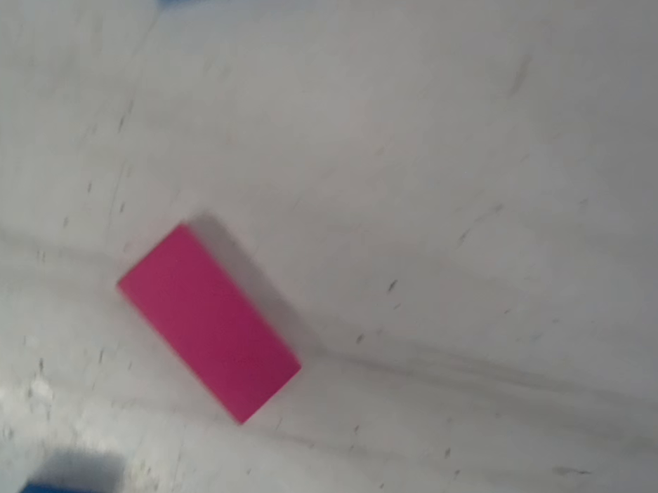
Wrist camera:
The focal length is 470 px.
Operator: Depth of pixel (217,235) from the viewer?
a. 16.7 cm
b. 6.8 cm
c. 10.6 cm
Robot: a
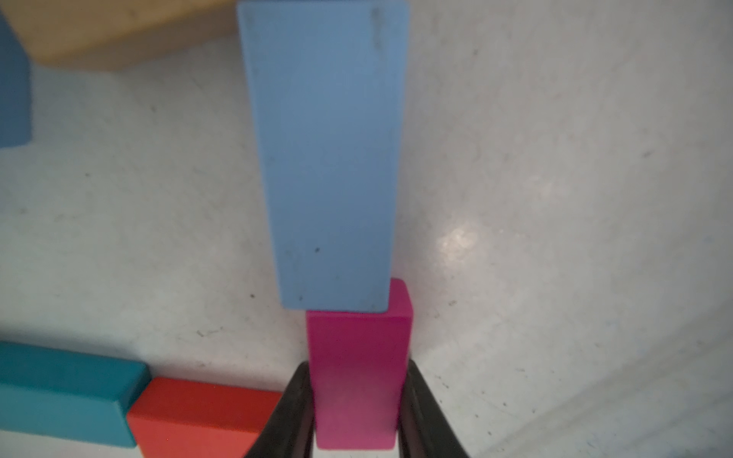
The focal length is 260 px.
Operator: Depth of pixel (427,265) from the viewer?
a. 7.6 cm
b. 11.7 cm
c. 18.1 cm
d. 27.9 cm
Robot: a
